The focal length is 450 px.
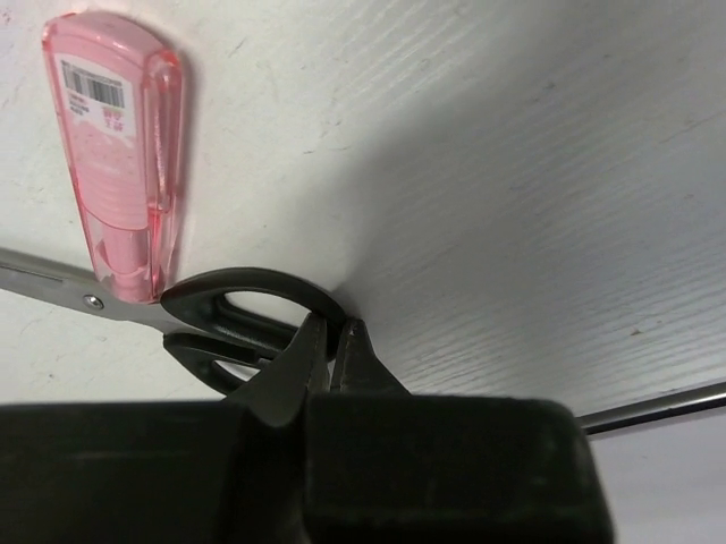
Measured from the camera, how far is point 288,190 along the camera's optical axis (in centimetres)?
11.7

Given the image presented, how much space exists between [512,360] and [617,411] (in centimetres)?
4.8

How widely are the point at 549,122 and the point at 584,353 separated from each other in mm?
80

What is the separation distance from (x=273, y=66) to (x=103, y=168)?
48 mm

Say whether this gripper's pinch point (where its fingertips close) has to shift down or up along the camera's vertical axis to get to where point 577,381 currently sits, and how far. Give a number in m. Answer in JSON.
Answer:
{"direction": "down", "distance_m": 0.019}

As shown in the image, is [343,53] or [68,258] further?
[68,258]

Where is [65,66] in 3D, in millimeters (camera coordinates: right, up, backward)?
(-59, 43, -91)

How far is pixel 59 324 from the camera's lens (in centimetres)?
17.7

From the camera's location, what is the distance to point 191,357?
0.165 metres

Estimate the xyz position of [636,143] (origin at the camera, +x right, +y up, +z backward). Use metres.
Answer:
(0.061, 0.029, -0.095)

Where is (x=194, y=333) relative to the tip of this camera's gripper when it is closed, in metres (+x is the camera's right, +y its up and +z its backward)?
(-0.053, -0.004, -0.013)

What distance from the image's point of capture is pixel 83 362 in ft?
0.637

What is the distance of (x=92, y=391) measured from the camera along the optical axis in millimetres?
212

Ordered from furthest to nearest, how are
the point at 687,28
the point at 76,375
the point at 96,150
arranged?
the point at 76,375, the point at 96,150, the point at 687,28

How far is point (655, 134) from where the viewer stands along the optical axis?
0.093 m

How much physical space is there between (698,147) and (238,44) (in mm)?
100

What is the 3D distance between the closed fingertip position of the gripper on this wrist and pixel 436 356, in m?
0.035

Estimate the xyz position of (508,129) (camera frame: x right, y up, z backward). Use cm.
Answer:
(3.4, 3.2, -9.7)

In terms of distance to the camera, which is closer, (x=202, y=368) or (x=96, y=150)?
(x=96, y=150)

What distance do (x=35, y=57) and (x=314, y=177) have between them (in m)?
0.070

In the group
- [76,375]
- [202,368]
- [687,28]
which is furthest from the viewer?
[76,375]

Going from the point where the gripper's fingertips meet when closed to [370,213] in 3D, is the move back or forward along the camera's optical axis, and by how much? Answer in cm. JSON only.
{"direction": "back", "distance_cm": 3.1}

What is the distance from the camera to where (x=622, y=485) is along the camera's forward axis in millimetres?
189

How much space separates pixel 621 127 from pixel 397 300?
0.241 ft

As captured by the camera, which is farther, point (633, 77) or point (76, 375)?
point (76, 375)

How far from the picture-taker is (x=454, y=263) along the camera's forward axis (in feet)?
0.410

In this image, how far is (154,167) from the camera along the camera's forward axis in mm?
105
